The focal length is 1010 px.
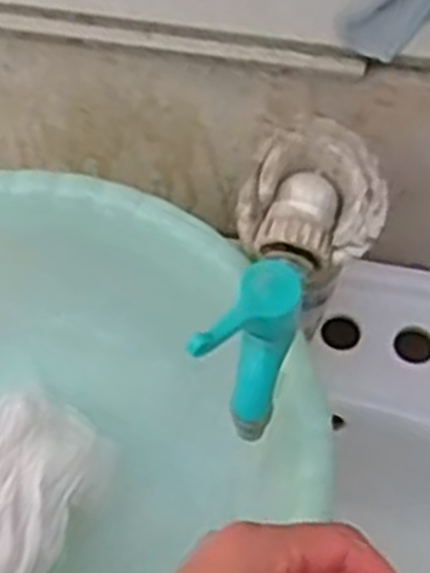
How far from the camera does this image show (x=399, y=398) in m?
0.689

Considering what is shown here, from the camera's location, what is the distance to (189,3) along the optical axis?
1.831ft

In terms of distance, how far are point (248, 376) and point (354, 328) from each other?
0.698 feet

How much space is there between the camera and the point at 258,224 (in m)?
0.532

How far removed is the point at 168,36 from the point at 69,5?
0.057 metres

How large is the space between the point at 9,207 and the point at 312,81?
19.4 centimetres

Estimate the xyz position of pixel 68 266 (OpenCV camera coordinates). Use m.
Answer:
(-0.092, -0.013, 0.631)

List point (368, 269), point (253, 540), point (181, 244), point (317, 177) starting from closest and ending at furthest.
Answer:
point (253, 540), point (317, 177), point (181, 244), point (368, 269)

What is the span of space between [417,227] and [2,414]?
296 mm

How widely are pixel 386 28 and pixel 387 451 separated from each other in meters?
0.288

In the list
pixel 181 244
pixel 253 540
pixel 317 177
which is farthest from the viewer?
pixel 181 244

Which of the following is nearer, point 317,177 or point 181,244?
point 317,177

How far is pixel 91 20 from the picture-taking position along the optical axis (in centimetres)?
54.9

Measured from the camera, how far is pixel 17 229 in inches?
24.29

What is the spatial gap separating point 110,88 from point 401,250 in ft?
0.757

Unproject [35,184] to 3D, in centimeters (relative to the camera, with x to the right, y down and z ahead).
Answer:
(-10.8, -6.1, 60.5)

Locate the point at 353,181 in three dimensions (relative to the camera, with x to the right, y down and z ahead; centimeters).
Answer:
(7.1, -5.4, 53.1)

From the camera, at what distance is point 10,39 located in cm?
57.3

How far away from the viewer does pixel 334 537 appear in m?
0.384

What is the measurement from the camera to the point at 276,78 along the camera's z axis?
22.06 inches

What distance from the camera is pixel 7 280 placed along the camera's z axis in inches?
24.98

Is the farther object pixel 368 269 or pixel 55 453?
pixel 368 269

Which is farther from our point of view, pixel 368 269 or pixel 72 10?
pixel 368 269
